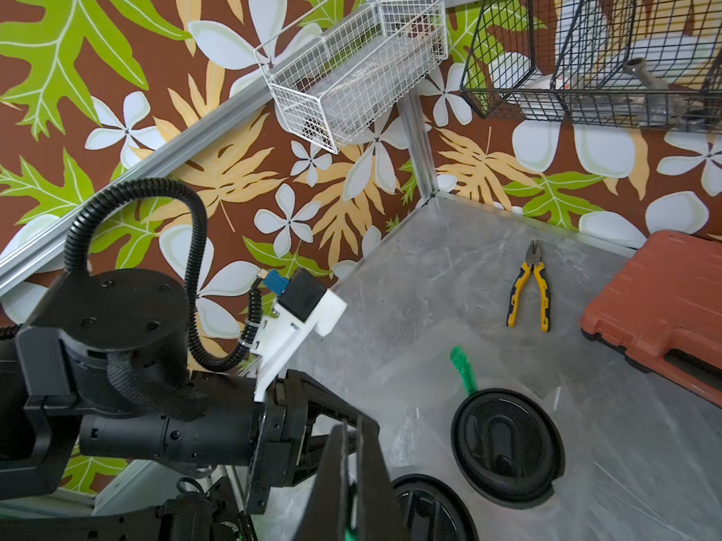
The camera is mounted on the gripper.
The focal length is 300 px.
camera depth of the point at (x=501, y=216) = 68 cm
camera range to the point at (x=617, y=386) = 42 cm
the point at (x=327, y=323) depth value = 23 cm
less depth (the point at (x=410, y=78) vs the point at (x=520, y=175)) = the point at (x=410, y=78)
the point at (x=547, y=75) distance to camera = 46 cm
the point at (x=327, y=323) to the point at (x=501, y=216) dist = 57 cm
the point at (x=527, y=308) distance to camera = 53 cm
